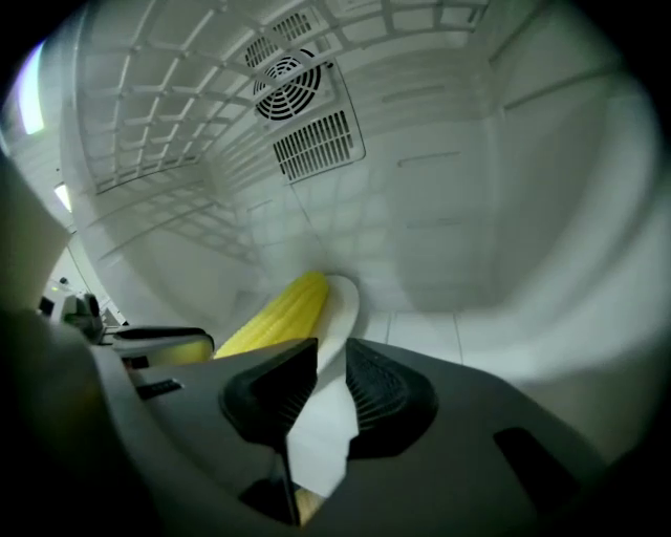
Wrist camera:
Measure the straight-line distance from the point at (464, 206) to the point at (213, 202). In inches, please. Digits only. 12.8
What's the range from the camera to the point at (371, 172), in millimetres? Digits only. 137
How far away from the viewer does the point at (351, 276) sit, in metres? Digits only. 0.207
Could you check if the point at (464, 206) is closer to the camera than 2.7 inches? Nope.
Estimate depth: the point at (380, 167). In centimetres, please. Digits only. 13.2
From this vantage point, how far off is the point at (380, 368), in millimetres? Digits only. 68
